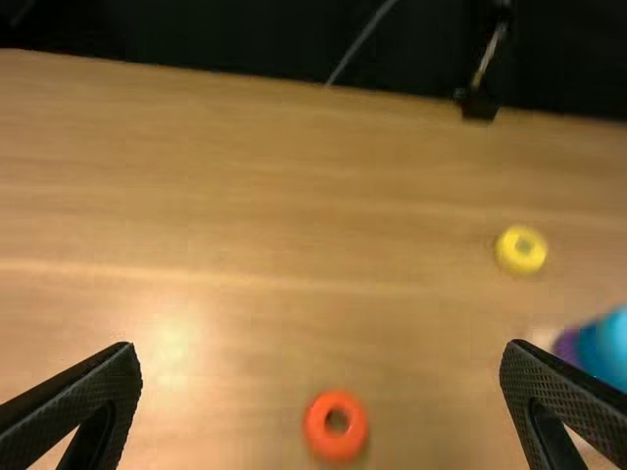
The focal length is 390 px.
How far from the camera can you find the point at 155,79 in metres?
0.522

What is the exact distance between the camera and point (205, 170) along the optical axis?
41.4 centimetres

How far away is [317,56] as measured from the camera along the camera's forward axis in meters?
0.613

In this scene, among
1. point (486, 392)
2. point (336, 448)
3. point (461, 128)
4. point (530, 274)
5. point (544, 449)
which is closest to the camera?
point (544, 449)

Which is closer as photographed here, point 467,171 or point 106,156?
point 106,156

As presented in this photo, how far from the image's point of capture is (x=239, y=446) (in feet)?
0.804

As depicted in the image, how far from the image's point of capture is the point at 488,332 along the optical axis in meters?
0.328

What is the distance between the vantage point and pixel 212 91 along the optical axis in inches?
20.50

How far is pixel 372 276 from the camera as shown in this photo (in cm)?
35.0

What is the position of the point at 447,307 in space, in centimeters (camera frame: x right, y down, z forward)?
(11.5, 6.7, 33.9)

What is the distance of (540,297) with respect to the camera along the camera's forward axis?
0.361 meters

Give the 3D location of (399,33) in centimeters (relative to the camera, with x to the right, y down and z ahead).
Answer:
(13.0, -31.6, 60.2)

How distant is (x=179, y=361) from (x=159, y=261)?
0.310 ft

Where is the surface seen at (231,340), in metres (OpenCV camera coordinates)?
(-0.065, 0.082, 0.292)

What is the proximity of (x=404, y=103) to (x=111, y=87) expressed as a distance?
1.328 ft

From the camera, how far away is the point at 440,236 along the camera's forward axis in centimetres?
39.6

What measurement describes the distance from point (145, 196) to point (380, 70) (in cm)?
44.7

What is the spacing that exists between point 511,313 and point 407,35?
46.7cm

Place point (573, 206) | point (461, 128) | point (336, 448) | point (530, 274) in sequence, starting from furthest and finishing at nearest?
point (461, 128), point (573, 206), point (530, 274), point (336, 448)

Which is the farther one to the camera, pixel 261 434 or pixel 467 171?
pixel 467 171

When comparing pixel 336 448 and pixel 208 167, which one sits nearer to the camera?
pixel 336 448

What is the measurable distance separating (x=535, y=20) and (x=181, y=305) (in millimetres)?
690

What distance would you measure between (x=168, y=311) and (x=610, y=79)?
2.672 ft
